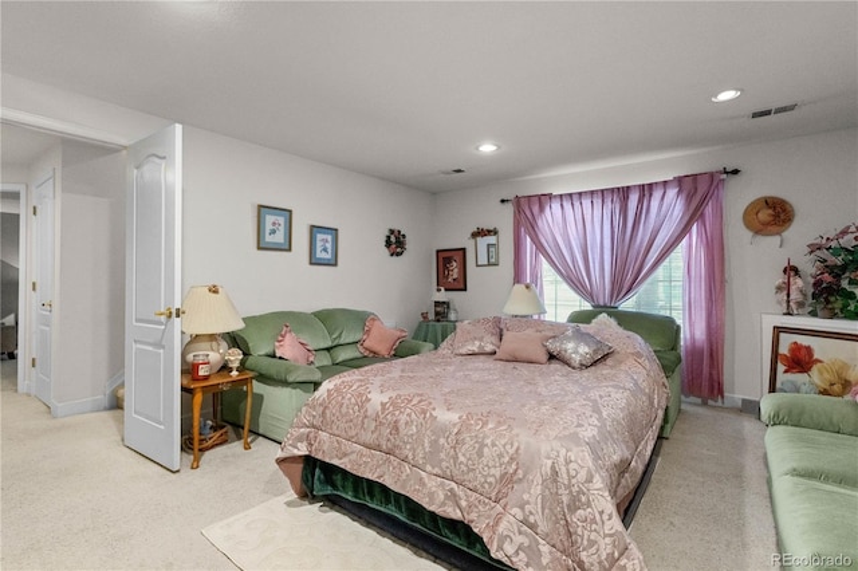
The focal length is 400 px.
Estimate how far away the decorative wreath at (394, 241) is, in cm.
523.4
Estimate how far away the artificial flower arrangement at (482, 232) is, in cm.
528.9
